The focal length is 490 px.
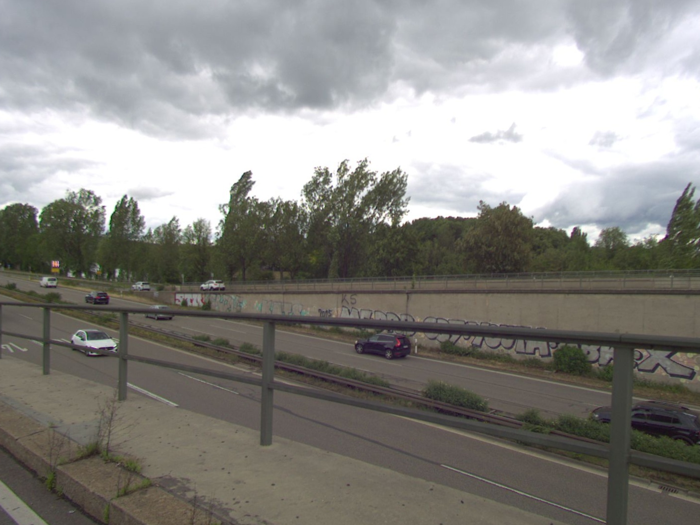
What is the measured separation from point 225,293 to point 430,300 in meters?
29.1

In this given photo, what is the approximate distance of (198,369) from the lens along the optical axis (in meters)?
30.0

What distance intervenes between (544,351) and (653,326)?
6725 mm

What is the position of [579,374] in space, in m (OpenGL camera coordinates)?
(14.49, -6.84, -31.07)

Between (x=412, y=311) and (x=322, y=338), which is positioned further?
(x=322, y=338)

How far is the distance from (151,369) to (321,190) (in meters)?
40.5

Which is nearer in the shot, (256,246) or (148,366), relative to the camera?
(148,366)

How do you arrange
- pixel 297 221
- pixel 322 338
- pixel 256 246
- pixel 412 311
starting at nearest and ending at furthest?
pixel 412 311 → pixel 322 338 → pixel 256 246 → pixel 297 221

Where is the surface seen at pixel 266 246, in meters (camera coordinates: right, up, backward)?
(-10.60, 2.00, -62.52)

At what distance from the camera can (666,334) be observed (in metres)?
28.7

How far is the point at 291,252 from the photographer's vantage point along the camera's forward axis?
6573 cm

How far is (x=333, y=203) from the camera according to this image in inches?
2512

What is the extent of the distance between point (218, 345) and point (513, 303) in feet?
68.0

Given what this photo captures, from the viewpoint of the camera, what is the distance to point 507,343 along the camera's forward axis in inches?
1378

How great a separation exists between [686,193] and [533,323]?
1607 centimetres

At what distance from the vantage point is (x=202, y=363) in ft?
105

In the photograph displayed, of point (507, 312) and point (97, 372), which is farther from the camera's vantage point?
point (507, 312)

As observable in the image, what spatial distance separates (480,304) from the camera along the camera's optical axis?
3645 cm

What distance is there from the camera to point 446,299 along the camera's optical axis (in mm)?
38430

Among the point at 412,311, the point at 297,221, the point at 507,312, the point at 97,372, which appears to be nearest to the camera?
the point at 97,372

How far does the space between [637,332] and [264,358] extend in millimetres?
22466

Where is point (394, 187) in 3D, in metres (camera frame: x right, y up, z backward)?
(5.80, 9.65, -65.40)

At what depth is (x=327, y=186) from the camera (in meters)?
66.3
